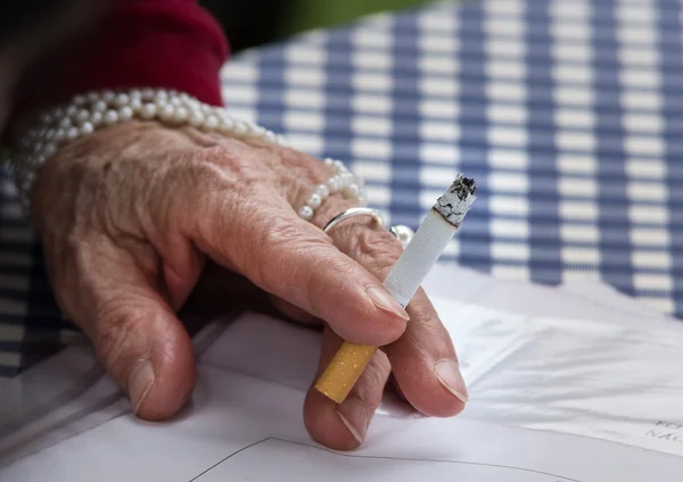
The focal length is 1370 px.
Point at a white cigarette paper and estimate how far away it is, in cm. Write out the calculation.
Location: (402, 282)
Edges: (327, 396), (470, 180)
Span in pixels = √((470 − 327)² + (396 − 180)²) = 259 px
True span ≈ 7.2 cm
Depth = focal length × true span ÷ span in pixels = 1370 × 7.2 ÷ 259 = 38.1 cm
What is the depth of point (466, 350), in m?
0.45
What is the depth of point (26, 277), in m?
0.50
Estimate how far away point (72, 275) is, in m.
0.46
